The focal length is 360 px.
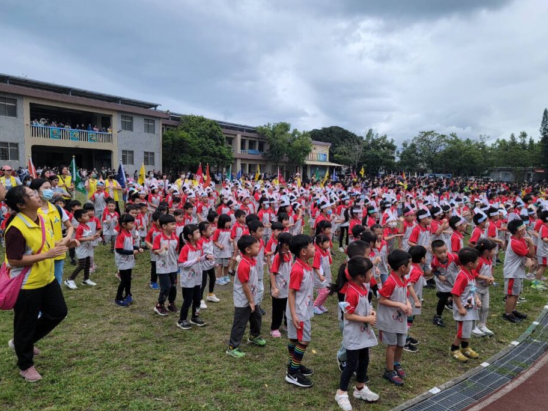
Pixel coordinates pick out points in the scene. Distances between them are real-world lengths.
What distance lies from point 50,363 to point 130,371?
1.01 meters

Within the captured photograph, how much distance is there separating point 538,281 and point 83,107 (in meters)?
29.5

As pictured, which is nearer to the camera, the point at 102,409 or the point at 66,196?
the point at 102,409

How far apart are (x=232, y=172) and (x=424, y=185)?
74.8ft

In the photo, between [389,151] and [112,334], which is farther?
[389,151]

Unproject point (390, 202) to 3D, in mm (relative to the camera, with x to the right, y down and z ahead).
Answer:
(3837, -87, 11750)

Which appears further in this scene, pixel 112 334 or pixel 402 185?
pixel 402 185

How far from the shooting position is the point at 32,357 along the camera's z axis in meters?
4.08

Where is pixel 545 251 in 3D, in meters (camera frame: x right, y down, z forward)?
(6.13, 1.04, 8.05)

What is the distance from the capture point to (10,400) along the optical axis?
370cm

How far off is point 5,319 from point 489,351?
291 inches

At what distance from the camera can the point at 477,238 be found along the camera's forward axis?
309 inches

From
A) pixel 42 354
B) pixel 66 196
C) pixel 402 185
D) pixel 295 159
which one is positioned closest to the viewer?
pixel 42 354

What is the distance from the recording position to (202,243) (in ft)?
19.8

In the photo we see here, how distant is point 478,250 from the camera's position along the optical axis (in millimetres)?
5509

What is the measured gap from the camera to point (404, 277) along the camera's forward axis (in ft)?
14.3

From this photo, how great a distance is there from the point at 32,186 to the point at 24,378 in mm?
3072

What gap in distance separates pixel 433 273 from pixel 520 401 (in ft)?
7.55

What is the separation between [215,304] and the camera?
22.2ft

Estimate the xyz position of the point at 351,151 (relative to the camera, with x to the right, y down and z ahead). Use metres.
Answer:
(11.68, -8.05, 53.83)

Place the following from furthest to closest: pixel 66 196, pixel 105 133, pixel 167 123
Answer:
pixel 167 123, pixel 105 133, pixel 66 196

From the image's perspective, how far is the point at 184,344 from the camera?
5.12m

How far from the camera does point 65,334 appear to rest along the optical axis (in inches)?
206
